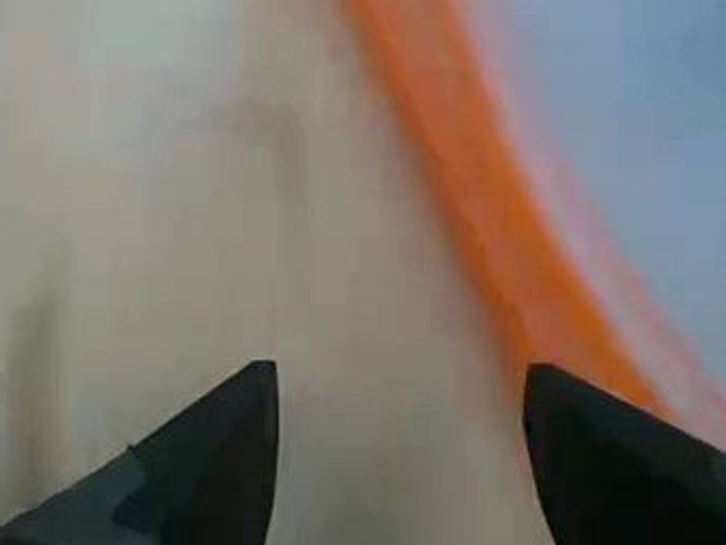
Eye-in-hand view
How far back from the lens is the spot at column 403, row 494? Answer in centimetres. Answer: approximately 11.5cm
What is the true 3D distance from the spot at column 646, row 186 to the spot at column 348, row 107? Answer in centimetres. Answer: approximately 7.9cm
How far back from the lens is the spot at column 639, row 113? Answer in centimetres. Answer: approximately 17.9cm
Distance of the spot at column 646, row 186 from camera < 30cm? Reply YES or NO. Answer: YES
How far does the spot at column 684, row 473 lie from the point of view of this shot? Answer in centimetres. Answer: approximately 7.0cm
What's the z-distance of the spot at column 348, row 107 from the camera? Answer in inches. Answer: approximately 5.6in
